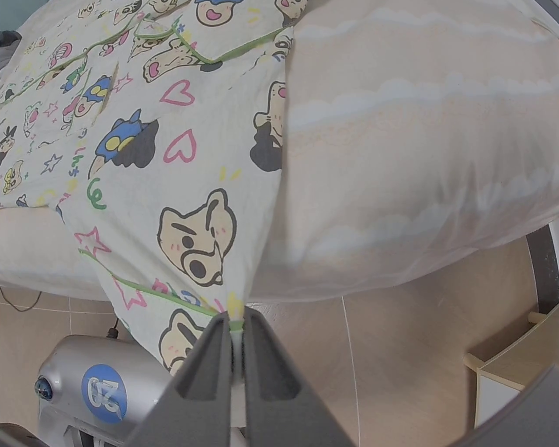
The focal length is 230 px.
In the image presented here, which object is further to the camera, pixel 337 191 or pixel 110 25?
pixel 110 25

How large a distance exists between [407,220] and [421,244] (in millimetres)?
24

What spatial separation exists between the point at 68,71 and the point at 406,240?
0.374m

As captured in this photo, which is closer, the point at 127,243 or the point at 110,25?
the point at 127,243

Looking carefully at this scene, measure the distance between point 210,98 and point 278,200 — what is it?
2.96 inches

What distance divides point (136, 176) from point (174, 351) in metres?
0.091

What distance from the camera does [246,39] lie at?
0.126m

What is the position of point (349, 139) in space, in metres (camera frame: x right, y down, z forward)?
(0.038, -0.042, 0.113)

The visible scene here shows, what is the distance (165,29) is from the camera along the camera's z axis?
13.7cm

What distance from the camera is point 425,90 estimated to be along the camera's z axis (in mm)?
119

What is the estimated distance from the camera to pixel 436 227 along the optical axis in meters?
0.119

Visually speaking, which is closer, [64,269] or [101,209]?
[101,209]

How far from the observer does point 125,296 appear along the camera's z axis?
0.091m

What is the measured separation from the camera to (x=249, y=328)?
7.6 centimetres

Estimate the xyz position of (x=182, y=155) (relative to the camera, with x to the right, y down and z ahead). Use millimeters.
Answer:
(-48, -34, 104)

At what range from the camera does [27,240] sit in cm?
11.8

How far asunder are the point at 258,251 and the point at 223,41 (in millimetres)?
143

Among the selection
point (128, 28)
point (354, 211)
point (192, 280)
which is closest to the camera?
point (192, 280)

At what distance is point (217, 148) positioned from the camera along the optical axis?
10.3cm

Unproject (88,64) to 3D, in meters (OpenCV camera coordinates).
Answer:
(-0.204, -0.175, 0.153)

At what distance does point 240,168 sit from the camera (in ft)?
0.324

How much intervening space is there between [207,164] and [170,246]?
1.69 inches

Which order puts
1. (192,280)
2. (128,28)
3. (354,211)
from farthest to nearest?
(128,28)
(354,211)
(192,280)
